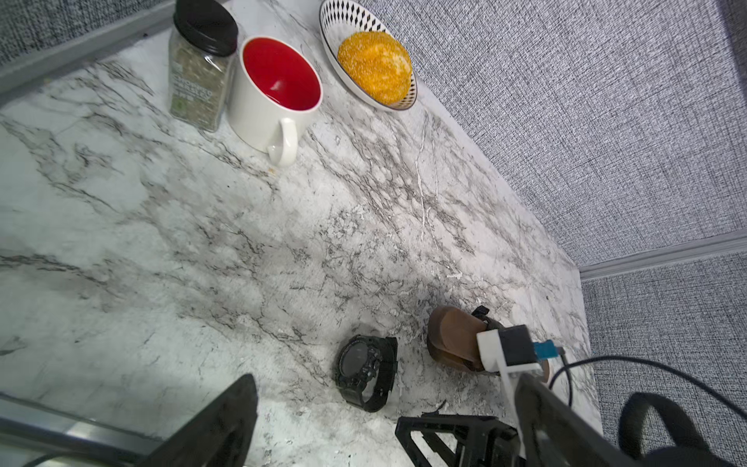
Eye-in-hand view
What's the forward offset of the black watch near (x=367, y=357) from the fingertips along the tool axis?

about 4.8 in

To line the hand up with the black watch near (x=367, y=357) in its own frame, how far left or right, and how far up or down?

0.6 in to the left / 5.2 in down

